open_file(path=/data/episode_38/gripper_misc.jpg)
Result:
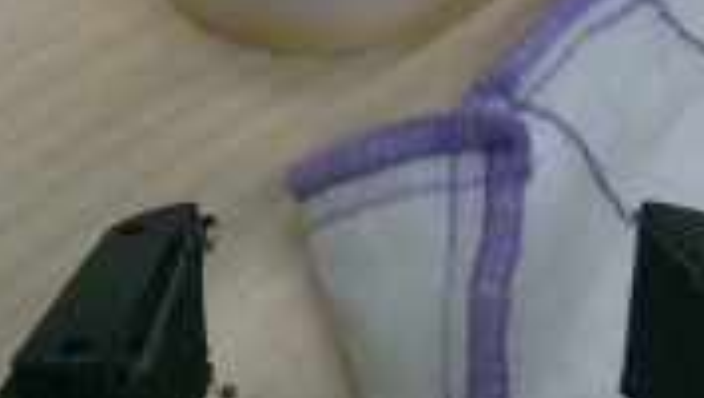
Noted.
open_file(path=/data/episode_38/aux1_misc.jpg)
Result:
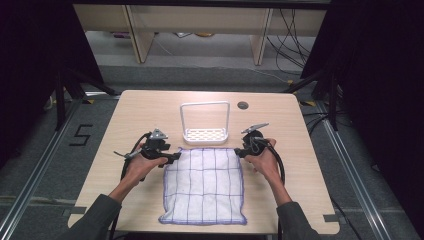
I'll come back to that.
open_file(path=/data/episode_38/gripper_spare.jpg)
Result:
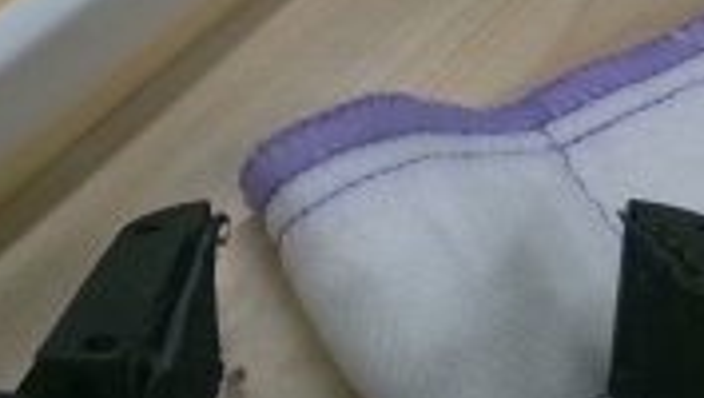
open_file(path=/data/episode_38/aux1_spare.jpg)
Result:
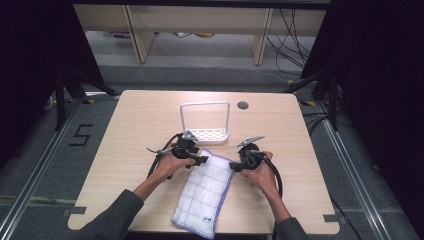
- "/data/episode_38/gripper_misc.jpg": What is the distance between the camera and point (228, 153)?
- ~0.158 m
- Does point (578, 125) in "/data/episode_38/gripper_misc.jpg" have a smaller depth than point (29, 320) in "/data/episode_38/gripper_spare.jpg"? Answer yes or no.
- No
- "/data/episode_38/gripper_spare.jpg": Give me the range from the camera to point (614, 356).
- ~0.094 m
